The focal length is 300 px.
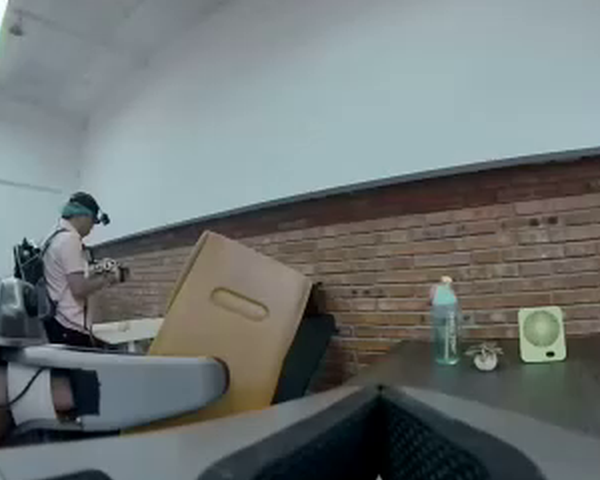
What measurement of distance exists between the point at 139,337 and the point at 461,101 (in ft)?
6.65

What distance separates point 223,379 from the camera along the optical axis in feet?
0.55

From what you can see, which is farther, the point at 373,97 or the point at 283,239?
the point at 283,239

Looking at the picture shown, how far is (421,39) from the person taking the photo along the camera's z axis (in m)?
1.08

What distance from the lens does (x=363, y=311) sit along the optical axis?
51.29 inches

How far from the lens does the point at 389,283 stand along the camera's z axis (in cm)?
123.6

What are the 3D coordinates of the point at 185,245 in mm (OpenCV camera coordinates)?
(-801, 33, 2151)

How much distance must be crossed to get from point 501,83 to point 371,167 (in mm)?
610

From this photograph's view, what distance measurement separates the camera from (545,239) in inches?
33.84

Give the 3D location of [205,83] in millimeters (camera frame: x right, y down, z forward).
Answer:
(-684, -1048, 1985)

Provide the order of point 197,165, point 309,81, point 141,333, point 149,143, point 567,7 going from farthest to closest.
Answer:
1. point 149,143
2. point 197,165
3. point 141,333
4. point 309,81
5. point 567,7

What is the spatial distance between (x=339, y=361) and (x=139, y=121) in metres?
2.57

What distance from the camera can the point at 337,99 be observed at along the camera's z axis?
1314 millimetres

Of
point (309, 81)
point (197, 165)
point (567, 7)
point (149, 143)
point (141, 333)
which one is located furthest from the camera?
point (149, 143)

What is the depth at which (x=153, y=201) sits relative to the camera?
223.9 centimetres

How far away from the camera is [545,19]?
0.77 meters

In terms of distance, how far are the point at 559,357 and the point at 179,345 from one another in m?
0.94

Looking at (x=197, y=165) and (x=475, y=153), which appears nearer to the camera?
(x=475, y=153)

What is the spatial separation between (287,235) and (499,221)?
3.360 ft

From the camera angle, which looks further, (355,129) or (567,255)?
(355,129)

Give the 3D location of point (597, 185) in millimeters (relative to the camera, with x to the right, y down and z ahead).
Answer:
(1053, -214, 743)

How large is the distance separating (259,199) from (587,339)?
1547mm

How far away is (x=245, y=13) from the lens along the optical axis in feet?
6.06
